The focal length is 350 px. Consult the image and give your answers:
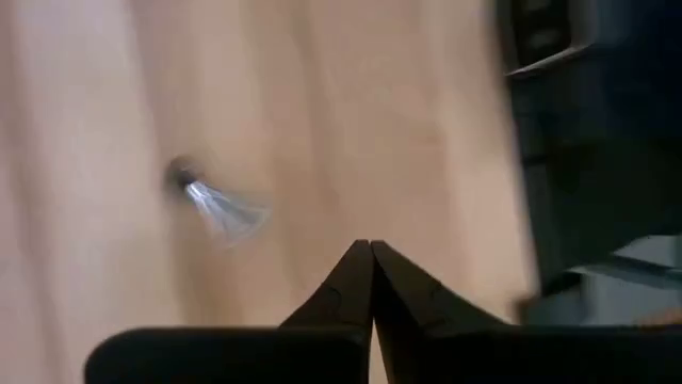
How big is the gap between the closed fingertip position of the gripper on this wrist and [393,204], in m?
0.056

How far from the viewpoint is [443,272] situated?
170 mm

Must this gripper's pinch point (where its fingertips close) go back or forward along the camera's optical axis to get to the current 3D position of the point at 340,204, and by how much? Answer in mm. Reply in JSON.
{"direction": "forward", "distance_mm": 45}

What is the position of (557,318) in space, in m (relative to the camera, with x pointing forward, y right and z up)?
(0.189, 0.118, -0.068)

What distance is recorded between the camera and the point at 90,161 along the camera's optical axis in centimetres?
12.6

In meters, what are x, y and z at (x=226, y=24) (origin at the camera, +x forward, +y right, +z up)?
(0.141, -0.048, 0.071)

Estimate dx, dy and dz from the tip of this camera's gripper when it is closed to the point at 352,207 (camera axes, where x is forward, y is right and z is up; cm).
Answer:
(4.6, -0.6, 1.4)

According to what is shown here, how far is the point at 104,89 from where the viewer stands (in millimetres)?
128

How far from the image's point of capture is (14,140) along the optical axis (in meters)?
0.120

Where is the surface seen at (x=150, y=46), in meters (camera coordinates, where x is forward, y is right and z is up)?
(0.133, -0.075, 0.058)

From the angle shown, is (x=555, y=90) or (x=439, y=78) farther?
(x=555, y=90)

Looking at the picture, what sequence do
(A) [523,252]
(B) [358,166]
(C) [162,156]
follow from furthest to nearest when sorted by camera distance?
(A) [523,252] → (B) [358,166] → (C) [162,156]

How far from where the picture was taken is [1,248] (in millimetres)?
118

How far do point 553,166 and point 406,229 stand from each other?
0.096m

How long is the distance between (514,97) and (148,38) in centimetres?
17.4

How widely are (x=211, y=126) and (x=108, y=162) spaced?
40 millimetres

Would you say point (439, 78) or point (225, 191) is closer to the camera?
point (225, 191)

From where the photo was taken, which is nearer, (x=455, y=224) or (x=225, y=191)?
(x=225, y=191)

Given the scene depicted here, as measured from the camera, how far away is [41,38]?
4.83 inches

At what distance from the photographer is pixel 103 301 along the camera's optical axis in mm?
126

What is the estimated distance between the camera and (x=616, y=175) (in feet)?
0.668

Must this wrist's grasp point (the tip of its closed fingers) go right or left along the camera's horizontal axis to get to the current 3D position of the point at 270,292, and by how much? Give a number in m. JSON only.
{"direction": "left", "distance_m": 0.041}

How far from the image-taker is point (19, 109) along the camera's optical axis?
0.394 ft

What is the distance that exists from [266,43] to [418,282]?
4.72 inches

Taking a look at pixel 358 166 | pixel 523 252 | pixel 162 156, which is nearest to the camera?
pixel 162 156

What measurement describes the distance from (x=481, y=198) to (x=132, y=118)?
16.0cm

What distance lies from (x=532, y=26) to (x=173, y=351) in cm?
22.2
